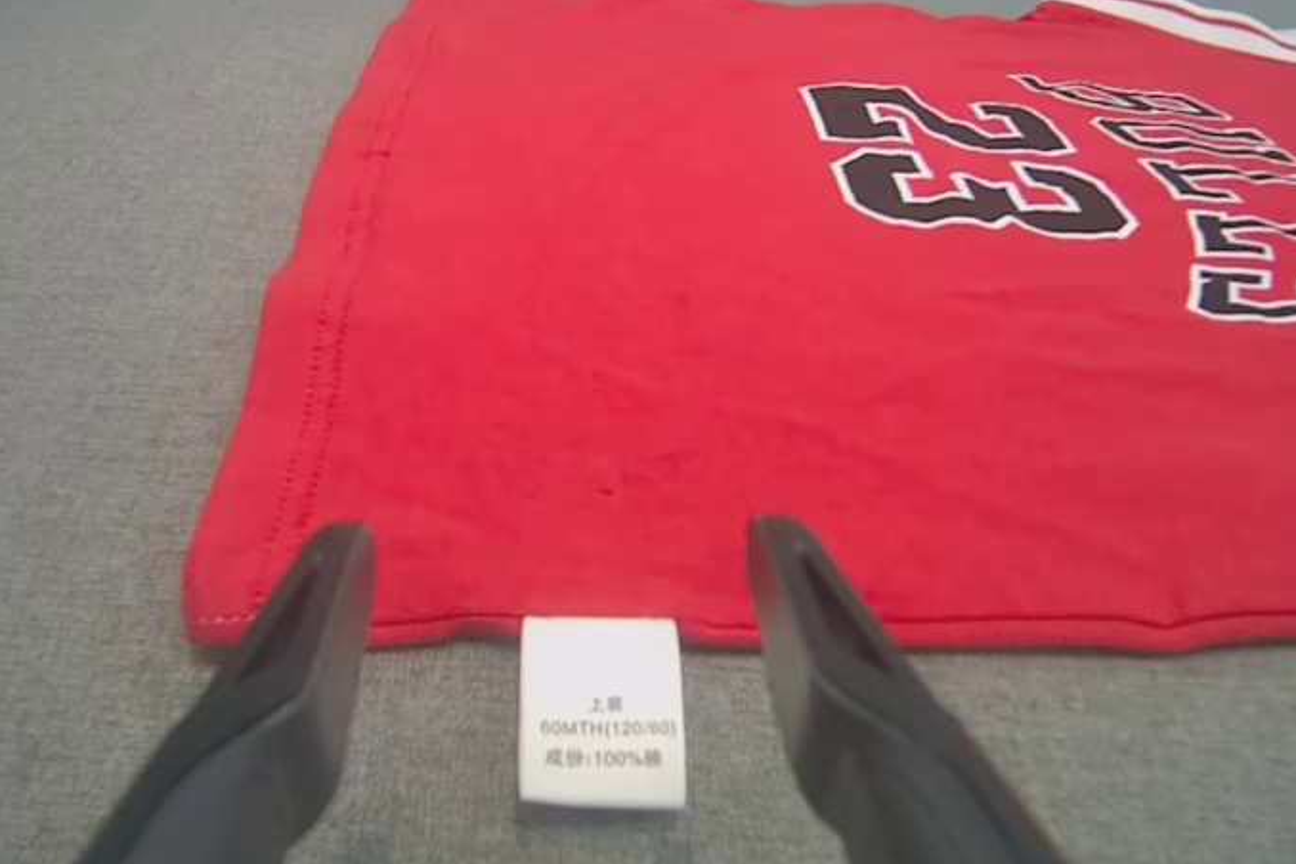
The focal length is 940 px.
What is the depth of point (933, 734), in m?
0.07
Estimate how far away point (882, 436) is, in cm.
19.2
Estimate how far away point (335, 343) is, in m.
0.20
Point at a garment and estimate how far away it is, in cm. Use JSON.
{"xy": [1210, 345], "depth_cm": 21.7}
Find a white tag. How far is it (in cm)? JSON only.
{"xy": [599, 664], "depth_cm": 15.3}
